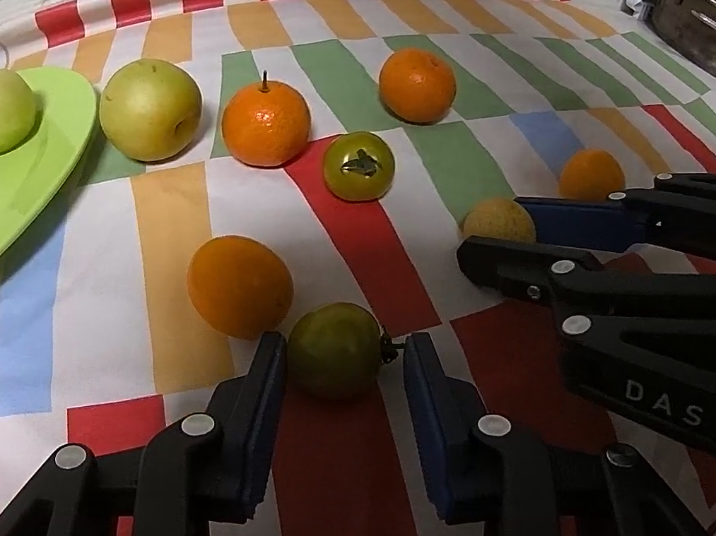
Would the pear lead if the pear and the green tomato at pixel (336, 348) got reeled in toward the camera together?
no
If this photo were flipped top-to-bottom, on which side would the pear appear, left or right?
left
Suppose a radar at the camera lens pinged once. Would the echo off the pear arrive after the echo off the green tomato at pixel (336, 348)?
yes
If the photo were flipped vertically, which side would the orange at pixel (238, 286) be on, right or left?
left
With x counting up from the image's left edge, would assigning the green tomato at pixel (336, 348)'s x to the pear by mistake give an x that is too large or too small?
too large
